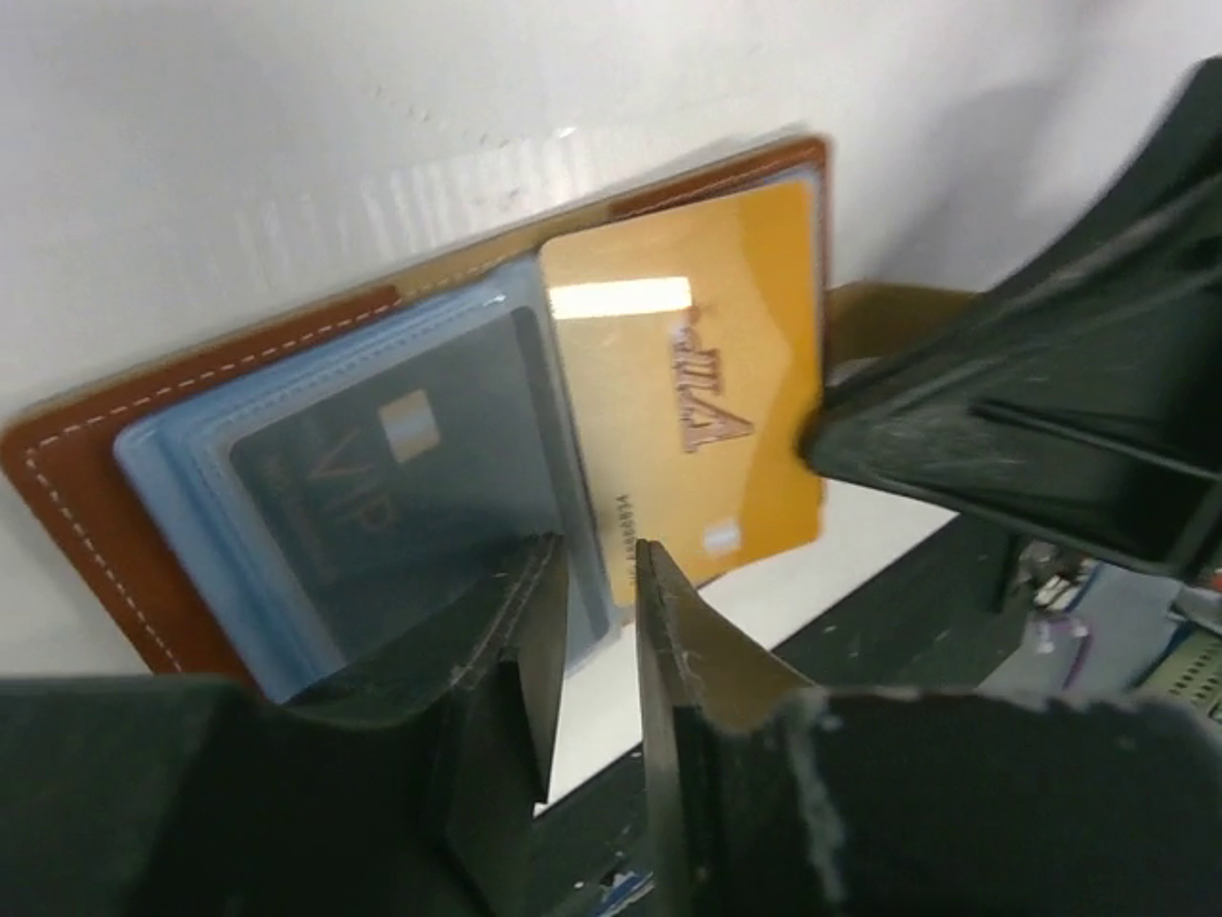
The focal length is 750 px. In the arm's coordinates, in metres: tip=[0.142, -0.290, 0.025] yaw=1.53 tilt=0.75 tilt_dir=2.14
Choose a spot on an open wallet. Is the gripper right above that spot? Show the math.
Open wallet: pixel (115, 478)
Where the gripper would land: (573, 520)
Error right in the image ≈ -0.073 m
Error up in the image ≈ 0.032 m
Image right, in the arm's axes = (cos(yaw), sin(yaw)) = (cos(1.53), sin(1.53)) = (0.041, 0.999)
Image up, in the arm's axes = (-sin(yaw), cos(yaw)) = (-0.999, 0.041)
Move = error right · image right + error up · image up = -0.073 · (0.041, 0.999) + 0.032 · (-0.999, 0.041) = (-0.035, -0.072) m
Goal = tip + move = (0.142, -0.290) + (-0.035, -0.072) = (0.107, -0.362) m
Length of the move = √((-0.035)² + (-0.072)²) = 0.080 m
Lined up (within 0.02 m)? 0.080 ≥ 0.02, so no
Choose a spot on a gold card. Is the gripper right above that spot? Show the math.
Gold card: pixel (688, 383)
Where the gripper would land: (573, 520)
Error right in the image ≈ 0.026 m
Error up in the image ≈ 0.025 m
Image right, in the arm's axes = (cos(yaw), sin(yaw)) = (cos(1.53), sin(1.53)) = (0.041, 0.999)
Image up, in the arm's axes = (-sin(yaw), cos(yaw)) = (-0.999, 0.041)
Move = error right · image right + error up · image up = 0.026 · (0.041, 0.999) + 0.025 · (-0.999, 0.041) = (-0.024, 0.027) m
Goal = tip + move = (0.142, -0.290) + (-0.024, 0.027) = (0.118, -0.263) m
Length of the move = √((-0.024)² + 0.027²) = 0.036 m
Lined up (within 0.02 m)? 0.036 ≥ 0.02, so no
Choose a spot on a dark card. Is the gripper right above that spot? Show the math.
Dark card: pixel (382, 478)
Where the gripper would land: (573, 520)
Error right in the image ≈ -0.037 m
Error up in the image ≈ 0.022 m
Image right, in the arm's axes = (cos(yaw), sin(yaw)) = (cos(1.53), sin(1.53)) = (0.041, 0.999)
Image up, in the arm's axes = (-sin(yaw), cos(yaw)) = (-0.999, 0.041)
Move = error right · image right + error up · image up = -0.037 · (0.041, 0.999) + 0.022 · (-0.999, 0.041) = (-0.023, -0.036) m
Goal = tip + move = (0.142, -0.290) + (-0.023, -0.036) = (0.119, -0.326) m
Length of the move = √((-0.023)² + (-0.036)²) = 0.043 m
Lined up (within 0.02 m)? 0.043 ≥ 0.02, so no
